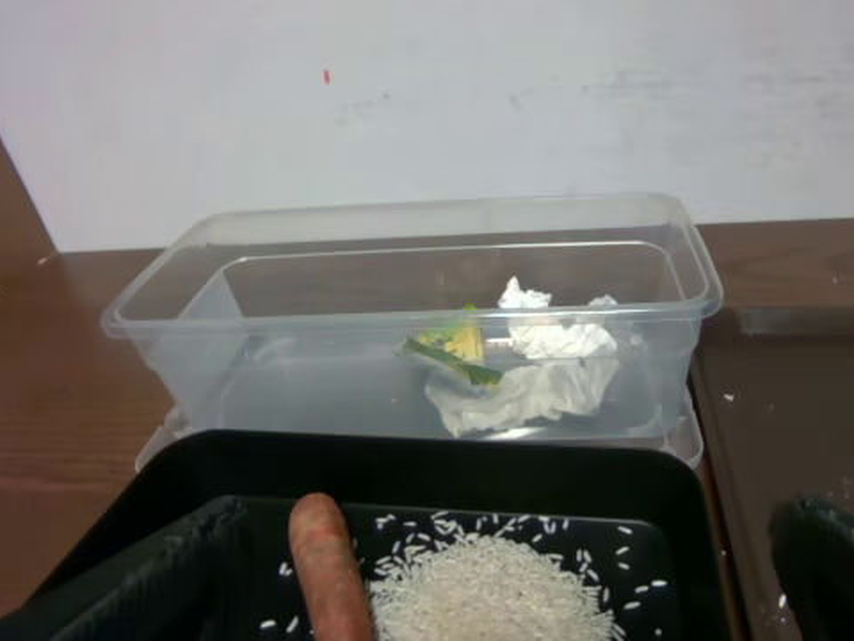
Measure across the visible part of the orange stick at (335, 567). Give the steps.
Real size ≈ 2.5 cm
Edge pixels: (299, 578), (355, 562)
Size in the image = √((355 - 299)² + (578 - 562)²) = 58 px
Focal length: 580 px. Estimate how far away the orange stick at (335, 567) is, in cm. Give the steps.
Distance from the camera = focal length · real size / size in the image = 580 · 2.5 / 58 = 25.0 cm
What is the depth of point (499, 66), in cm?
54.1
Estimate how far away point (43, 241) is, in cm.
63.9
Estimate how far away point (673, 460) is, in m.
0.27
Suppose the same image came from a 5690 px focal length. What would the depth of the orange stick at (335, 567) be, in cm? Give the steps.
Distance from the camera = focal length · real size / size in the image = 5690 · 2.5 / 58 = 245.3 cm
